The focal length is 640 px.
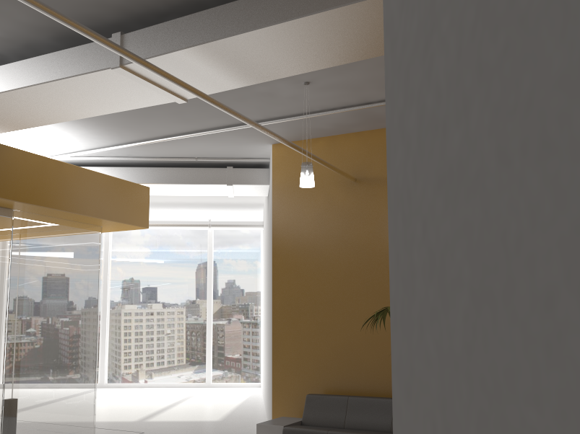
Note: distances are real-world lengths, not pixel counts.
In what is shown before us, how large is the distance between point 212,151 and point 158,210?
576 centimetres

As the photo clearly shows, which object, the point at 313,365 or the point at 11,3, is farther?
the point at 313,365

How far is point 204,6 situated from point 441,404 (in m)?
5.13

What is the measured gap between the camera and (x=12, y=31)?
612 centimetres

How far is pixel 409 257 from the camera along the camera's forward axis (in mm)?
1437

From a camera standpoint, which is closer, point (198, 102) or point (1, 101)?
point (1, 101)

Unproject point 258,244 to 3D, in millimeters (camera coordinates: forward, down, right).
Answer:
(17885, 760, -871)

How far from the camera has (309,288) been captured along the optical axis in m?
9.38

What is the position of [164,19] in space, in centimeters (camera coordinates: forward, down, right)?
(591, -182, -115)

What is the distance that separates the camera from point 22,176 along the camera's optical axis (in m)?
8.29

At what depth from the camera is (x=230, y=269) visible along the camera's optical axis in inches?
697

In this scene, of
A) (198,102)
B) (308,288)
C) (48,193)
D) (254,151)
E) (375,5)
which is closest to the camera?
(375,5)

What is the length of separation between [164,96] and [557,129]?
6075mm

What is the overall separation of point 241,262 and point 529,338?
17.1m

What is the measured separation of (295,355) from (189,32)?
5.38m

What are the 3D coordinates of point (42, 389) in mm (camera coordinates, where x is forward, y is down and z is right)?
(8896, 2447, -3496)

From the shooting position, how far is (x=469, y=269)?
1054mm

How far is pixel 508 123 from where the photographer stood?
0.91 m

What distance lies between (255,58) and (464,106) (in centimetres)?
478

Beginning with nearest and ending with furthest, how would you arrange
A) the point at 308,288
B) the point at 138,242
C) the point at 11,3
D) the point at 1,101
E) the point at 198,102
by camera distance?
1. the point at 11,3
2. the point at 1,101
3. the point at 198,102
4. the point at 308,288
5. the point at 138,242

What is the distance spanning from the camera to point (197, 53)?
5.54m

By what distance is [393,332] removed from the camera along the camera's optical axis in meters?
1.59

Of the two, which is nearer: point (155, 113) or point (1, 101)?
point (1, 101)
